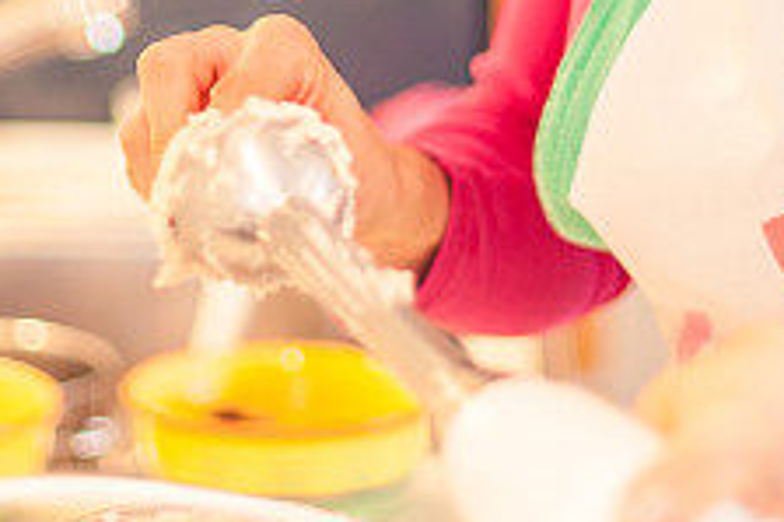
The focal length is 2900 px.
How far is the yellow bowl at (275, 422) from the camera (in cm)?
151.2
